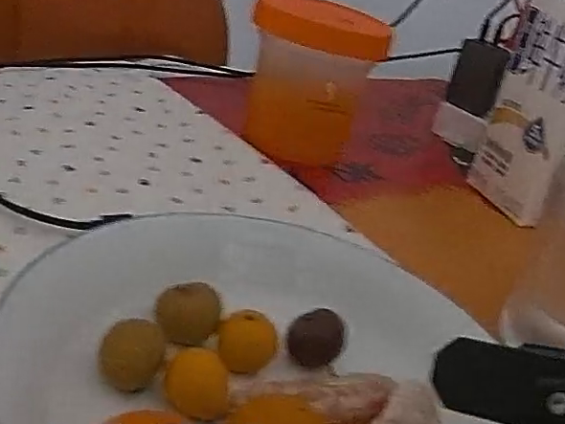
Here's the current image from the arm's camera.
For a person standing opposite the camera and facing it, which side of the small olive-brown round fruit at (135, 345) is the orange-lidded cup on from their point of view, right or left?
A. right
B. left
B
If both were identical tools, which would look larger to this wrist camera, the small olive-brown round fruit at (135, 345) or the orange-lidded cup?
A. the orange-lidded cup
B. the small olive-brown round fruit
B
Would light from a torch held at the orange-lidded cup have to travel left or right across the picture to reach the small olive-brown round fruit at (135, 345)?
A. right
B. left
B
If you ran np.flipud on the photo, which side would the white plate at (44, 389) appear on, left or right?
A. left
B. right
A
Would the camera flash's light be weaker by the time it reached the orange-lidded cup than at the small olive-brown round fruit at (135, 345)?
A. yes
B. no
A
